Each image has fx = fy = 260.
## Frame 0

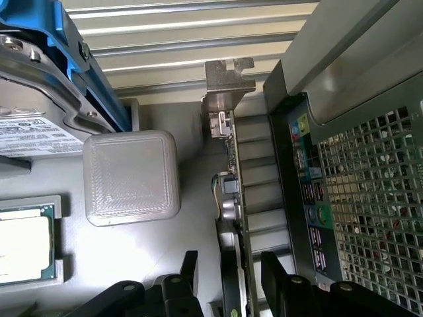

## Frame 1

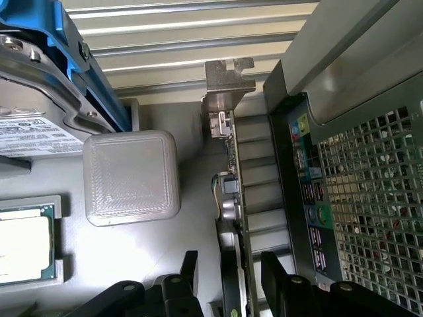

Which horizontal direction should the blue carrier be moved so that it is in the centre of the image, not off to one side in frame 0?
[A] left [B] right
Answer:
B
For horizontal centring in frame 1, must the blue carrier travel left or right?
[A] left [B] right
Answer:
B
